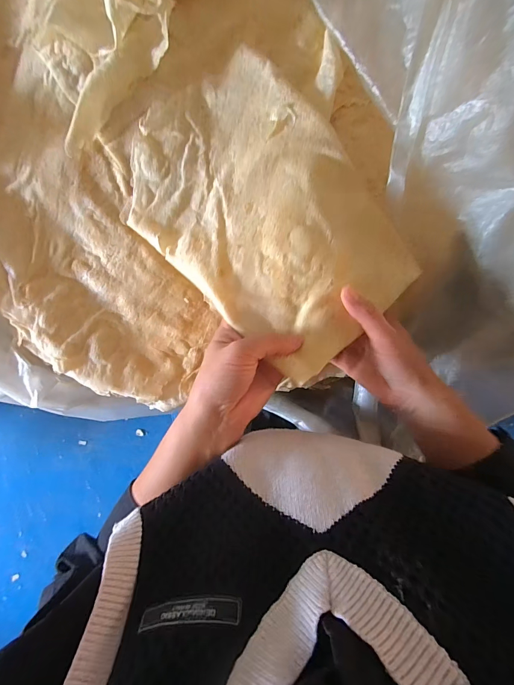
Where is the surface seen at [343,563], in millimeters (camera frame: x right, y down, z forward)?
(54, 138, 210)

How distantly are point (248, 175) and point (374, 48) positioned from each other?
0.171m

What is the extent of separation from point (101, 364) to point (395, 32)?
0.437m

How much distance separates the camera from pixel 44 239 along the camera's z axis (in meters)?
0.370

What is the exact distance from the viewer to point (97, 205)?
36.2cm

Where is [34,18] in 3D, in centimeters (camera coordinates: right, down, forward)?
(-22.1, -32.3, 33.7)

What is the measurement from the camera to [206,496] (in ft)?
0.870

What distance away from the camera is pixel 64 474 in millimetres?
1314

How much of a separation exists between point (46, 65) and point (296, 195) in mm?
282

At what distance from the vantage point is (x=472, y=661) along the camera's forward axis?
0.165 meters

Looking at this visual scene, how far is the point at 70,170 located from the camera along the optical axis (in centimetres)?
35.7

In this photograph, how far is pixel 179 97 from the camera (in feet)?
1.125

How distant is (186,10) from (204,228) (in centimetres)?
21.1

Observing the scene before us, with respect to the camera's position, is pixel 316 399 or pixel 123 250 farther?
pixel 316 399

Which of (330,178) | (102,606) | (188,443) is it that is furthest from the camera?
(330,178)

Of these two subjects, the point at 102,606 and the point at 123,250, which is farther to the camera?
the point at 123,250

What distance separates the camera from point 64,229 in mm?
369

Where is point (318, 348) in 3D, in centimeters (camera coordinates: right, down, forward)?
(5.5, 0.6, 30.4)

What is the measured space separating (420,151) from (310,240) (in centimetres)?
13.3

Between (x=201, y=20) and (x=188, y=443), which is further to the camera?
(x=201, y=20)

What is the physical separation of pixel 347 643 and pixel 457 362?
304mm

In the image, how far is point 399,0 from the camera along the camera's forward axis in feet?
0.986

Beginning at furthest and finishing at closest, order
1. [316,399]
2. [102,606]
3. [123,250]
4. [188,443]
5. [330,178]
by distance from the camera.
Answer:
1. [316,399]
2. [123,250]
3. [330,178]
4. [188,443]
5. [102,606]
